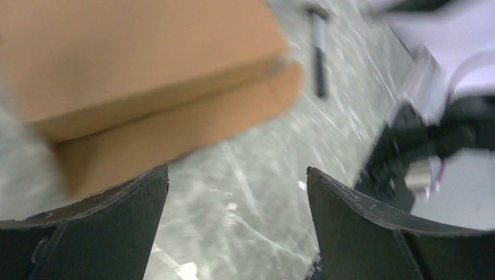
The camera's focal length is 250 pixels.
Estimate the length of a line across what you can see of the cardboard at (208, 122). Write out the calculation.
True size ≈ 28.0 cm
Opposite edges: (64, 172), (299, 91)
Size in pixels = √((299 - 64)² + (172 - 91)²) = 249 px
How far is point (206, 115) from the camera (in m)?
0.299
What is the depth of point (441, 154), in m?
0.371
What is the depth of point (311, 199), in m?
0.137
